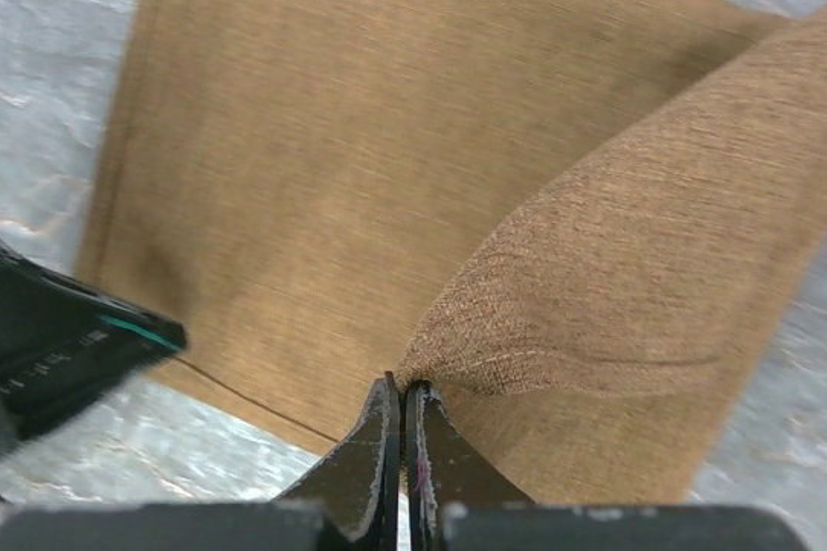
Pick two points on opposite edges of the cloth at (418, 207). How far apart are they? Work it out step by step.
Real size ≈ 31.0 cm
Edge pixels: (98, 176), (814, 247)
Apparent size = √((814 - 98)² + (247 - 176)²) = 720 px
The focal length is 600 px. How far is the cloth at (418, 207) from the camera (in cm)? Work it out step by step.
Distance = focal length · real size / apparent size = 600 · 31.0 / 720 = 25.8 cm
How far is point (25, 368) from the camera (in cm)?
20.3
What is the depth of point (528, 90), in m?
0.243
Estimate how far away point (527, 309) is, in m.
0.173
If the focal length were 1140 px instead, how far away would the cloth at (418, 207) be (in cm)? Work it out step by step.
Distance = focal length · real size / apparent size = 1140 · 31.0 / 720 = 49.1 cm
